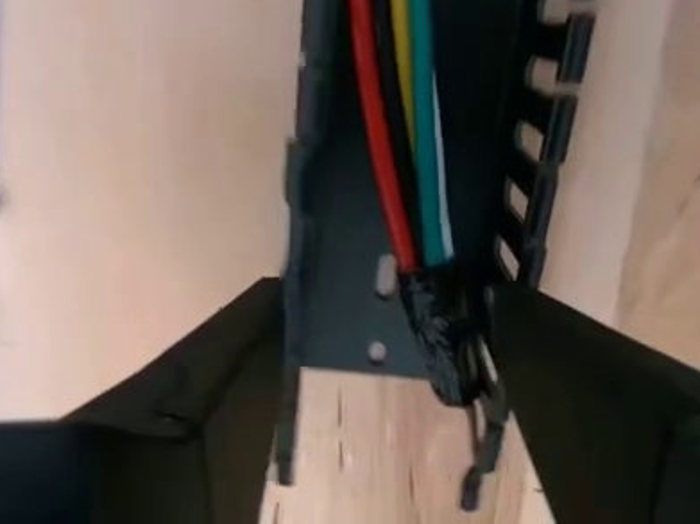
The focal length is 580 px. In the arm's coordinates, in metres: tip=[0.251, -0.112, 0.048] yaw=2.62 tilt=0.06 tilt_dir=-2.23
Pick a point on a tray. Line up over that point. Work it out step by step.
Tray: at (341, 267)
Spot straight below the gripper: (380, 234)
Error right in the image: about -0.010 m
Error up in the image: about -0.009 m
Image right, in the arm's axes = (cos(yaw), sin(yaw)) = (cos(2.62), sin(2.62)) = (-0.867, 0.498)
Image up, in the arm's axes = (-sin(yaw), cos(yaw)) = (-0.498, -0.867)
Move = error right * image right + error up * image up = -0.010 * (-0.867, 0.498) + (-0.009) * (-0.498, -0.867) = (0.013, 0.003) m
New position = tip + move = (0.251, -0.112) + (0.013, 0.003) = (0.264, -0.109) m
Length of the move = sqrt(0.013^2 + 0.003^2) = 0.013 m
Already lined up (within 0.02 m)? 0.013 < 0.02, so yes
